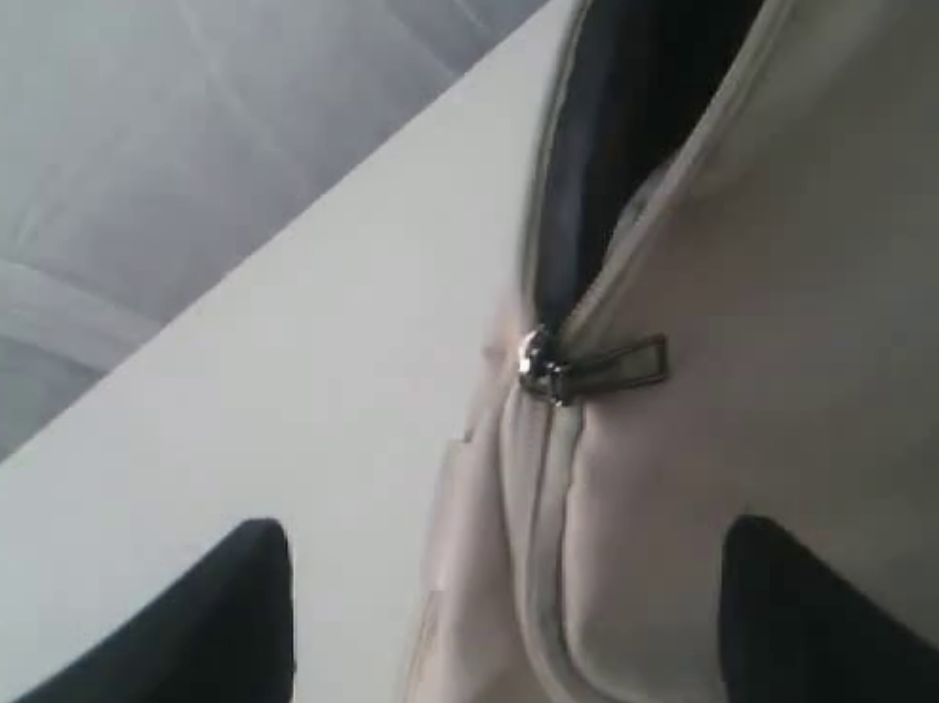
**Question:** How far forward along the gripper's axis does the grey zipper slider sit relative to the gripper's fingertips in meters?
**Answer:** 0.087 m

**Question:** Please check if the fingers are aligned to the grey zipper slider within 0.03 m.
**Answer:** Yep

